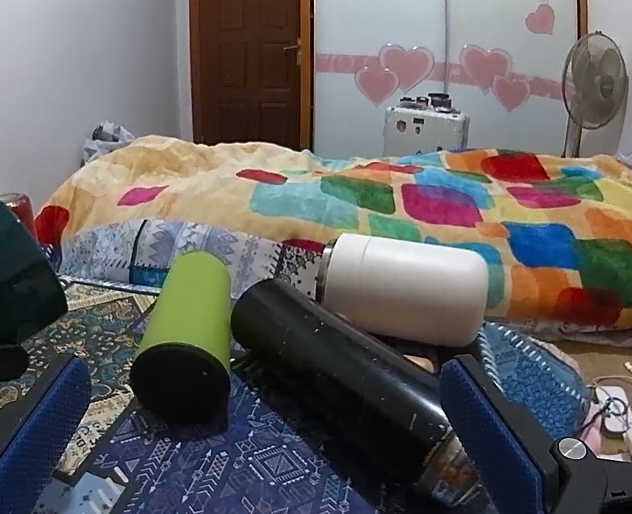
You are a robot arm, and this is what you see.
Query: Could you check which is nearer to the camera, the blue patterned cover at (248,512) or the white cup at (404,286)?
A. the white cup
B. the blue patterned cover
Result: B
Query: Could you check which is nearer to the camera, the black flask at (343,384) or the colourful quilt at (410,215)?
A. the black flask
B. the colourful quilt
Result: A
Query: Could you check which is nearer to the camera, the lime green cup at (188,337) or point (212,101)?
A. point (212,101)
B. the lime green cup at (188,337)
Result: B
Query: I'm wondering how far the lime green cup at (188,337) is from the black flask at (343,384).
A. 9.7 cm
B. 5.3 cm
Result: A
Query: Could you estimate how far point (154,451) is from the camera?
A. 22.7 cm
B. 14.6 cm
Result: A
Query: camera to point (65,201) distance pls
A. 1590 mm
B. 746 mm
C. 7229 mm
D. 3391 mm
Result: B
